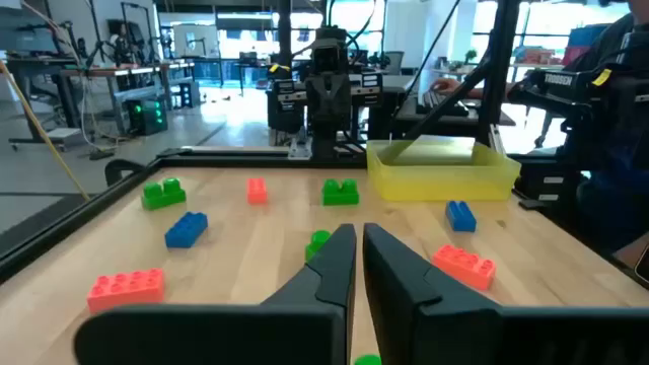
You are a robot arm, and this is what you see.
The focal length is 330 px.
Between the claim that the green block at (160,197) is further left than the orange block at (472,269) and the claim that the orange block at (472,269) is further left than the green block at (160,197), which is mistaken, the first claim or the second claim?
=> the second claim
When the orange block at (472,269) is dragged toward the photo's centre, which side of it leads, right or left?
=> left
After rotating the image 180 degrees, would the orange block at (472,269) be shown higher than the green block at (160,197)?
=> yes
If this image were split down the middle into two tiles, which tile would hold the blue block at (181,237), left or right?
=> left
Say the green block at (160,197) is blown rightward. Does it drift toward the edge or the middle of the image?
=> the middle
Suppose both were swapped for identical balls at the same spots. Which ball would appear tinier, the green block at (160,197) or the orange block at (472,269)?
=> the green block
